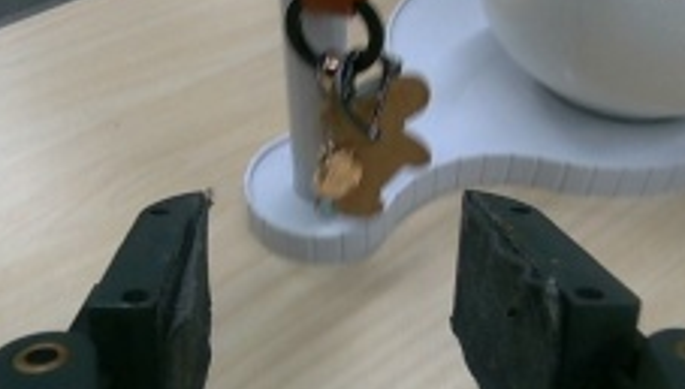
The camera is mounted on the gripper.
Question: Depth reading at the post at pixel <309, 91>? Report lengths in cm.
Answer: ~21.2 cm

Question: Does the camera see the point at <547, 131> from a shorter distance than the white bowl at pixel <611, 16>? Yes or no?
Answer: no

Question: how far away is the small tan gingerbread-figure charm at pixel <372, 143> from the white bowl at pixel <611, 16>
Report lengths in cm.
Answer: ~8.9 cm

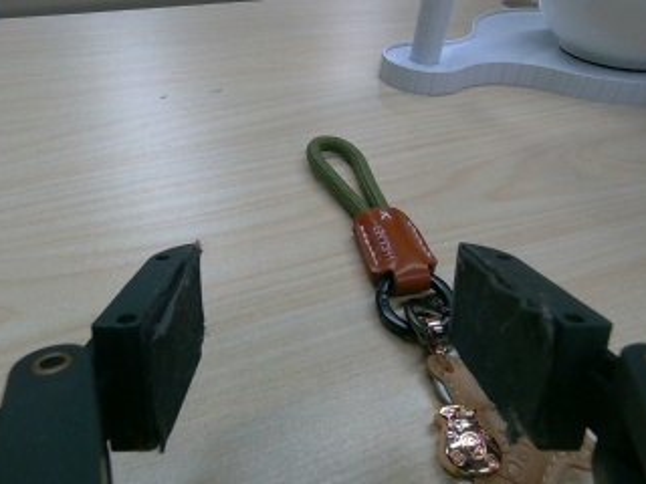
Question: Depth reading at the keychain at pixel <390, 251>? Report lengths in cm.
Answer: ~16.1 cm

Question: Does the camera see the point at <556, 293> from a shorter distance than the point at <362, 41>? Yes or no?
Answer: yes

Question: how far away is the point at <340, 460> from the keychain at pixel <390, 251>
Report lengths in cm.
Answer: ~7.3 cm

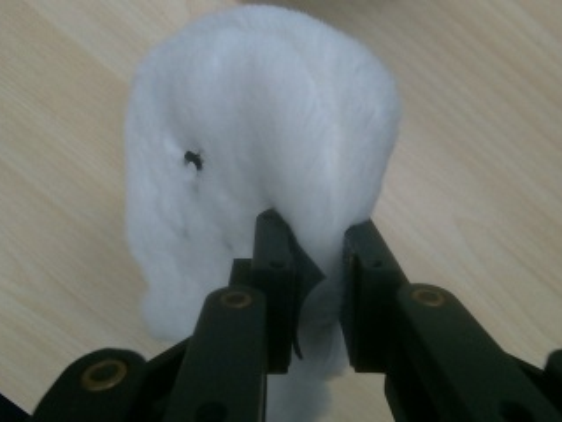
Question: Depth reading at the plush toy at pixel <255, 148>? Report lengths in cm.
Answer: ~10.0 cm

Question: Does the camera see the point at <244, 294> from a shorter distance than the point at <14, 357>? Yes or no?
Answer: yes

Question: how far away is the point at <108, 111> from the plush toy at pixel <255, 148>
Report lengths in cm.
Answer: ~15.8 cm

